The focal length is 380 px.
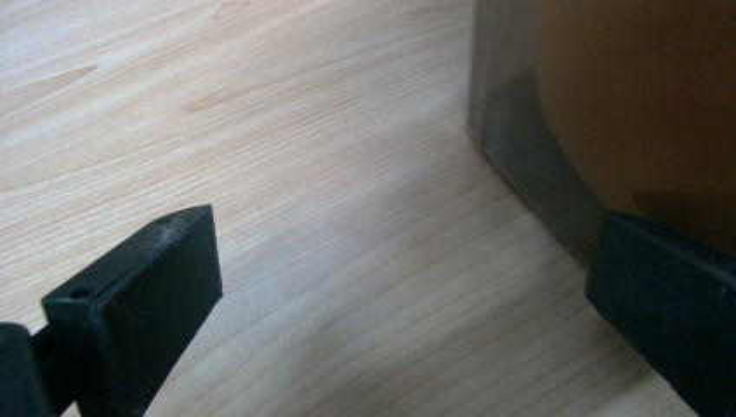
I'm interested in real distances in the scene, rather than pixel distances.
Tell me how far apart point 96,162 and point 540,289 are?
18.8 centimetres

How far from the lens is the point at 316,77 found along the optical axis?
175 mm

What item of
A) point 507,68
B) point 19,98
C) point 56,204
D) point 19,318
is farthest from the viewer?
point 19,98

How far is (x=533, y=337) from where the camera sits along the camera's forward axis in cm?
11.9

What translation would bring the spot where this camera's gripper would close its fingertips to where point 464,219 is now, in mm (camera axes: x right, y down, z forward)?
(26, -3, 25)

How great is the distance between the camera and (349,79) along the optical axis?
0.173 metres

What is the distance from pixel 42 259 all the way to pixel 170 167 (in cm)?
5.9

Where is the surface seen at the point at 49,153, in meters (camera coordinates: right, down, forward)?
(-0.144, -0.025, 0.169)

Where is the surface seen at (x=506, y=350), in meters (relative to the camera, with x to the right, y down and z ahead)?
(0.044, 0.045, 0.119)

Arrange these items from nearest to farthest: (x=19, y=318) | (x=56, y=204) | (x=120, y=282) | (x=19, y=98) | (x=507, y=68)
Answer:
(x=120, y=282)
(x=507, y=68)
(x=19, y=318)
(x=56, y=204)
(x=19, y=98)

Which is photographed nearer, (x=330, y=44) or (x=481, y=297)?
(x=481, y=297)

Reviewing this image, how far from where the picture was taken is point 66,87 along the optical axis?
0.187m

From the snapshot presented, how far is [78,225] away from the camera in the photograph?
0.497 ft

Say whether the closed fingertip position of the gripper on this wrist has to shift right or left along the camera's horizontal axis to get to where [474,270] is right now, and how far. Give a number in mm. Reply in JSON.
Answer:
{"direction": "right", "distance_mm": 27}

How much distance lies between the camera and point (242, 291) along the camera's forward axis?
5.28 inches

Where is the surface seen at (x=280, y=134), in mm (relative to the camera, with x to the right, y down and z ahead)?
(-38, -32, 163)

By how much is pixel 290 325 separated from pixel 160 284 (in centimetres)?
6.8

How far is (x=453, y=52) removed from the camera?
0.575 feet

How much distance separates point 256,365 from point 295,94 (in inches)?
4.50

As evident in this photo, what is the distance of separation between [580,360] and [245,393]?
105 millimetres

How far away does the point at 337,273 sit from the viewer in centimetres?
13.4

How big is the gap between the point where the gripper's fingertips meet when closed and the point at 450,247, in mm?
30

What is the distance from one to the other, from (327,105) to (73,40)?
0.497ft

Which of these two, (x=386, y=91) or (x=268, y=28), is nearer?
(x=386, y=91)

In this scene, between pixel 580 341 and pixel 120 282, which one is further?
pixel 580 341

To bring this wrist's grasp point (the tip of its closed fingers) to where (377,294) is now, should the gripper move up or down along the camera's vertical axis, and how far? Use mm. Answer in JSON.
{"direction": "down", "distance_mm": 22}

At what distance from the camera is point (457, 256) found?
133 millimetres
